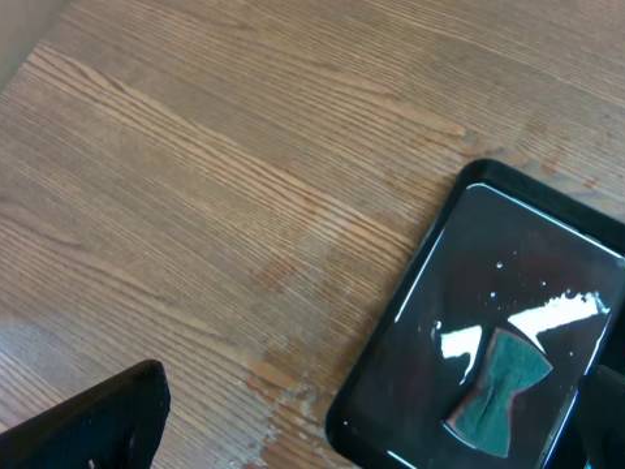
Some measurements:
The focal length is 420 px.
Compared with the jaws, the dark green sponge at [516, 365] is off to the right.
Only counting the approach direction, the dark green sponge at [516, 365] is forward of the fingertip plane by 21 cm.
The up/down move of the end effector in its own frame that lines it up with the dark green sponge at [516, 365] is 19 cm down.
